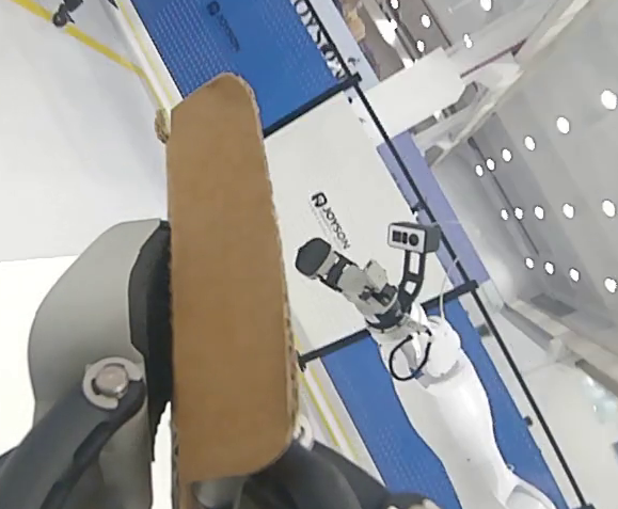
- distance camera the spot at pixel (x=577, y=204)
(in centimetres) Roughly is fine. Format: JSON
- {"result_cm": 685}
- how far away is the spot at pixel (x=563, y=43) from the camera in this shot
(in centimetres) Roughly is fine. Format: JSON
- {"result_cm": 568}
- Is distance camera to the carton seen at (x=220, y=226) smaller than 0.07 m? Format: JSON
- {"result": false}
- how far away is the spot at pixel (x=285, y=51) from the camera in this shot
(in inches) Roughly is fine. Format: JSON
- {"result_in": 135}
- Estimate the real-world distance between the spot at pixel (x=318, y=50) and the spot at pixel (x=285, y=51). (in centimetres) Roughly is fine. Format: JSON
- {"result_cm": 22}
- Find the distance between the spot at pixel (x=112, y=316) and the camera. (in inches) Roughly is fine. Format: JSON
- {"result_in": 4}
